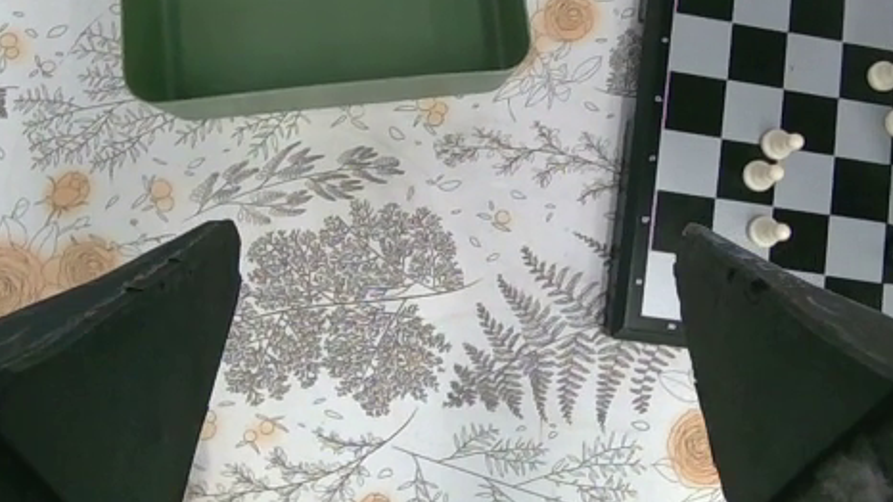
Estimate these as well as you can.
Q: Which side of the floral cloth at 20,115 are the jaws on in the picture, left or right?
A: right
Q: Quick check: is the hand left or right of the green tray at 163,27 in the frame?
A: right
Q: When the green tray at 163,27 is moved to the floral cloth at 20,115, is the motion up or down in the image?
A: down
